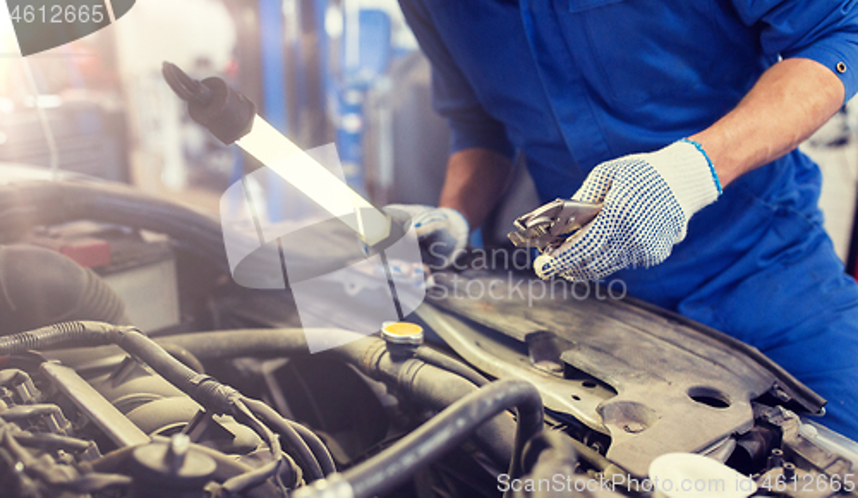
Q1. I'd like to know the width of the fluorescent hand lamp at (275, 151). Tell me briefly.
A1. It's about 0.041m across.

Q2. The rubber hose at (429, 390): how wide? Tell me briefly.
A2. Just about 0.046m.

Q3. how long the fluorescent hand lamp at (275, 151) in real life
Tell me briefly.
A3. Maybe 0.347m.

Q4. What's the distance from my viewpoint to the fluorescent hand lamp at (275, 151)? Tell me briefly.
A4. Roughly 0.801m.

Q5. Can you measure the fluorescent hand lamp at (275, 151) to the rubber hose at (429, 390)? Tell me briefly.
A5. Approximately 0.348m.

